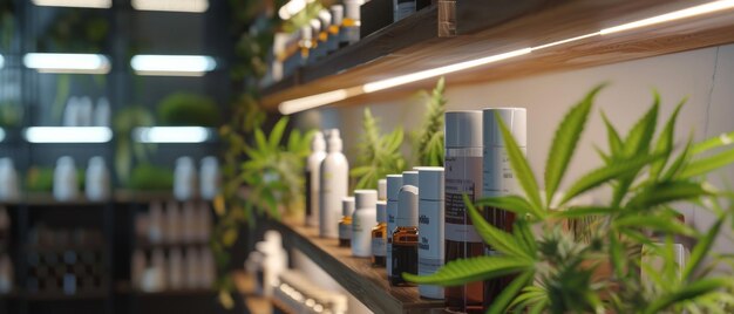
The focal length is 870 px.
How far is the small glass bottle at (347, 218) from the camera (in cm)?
212.9
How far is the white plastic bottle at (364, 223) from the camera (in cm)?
190.7
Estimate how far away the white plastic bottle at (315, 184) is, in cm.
276.6
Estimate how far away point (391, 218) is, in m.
1.609
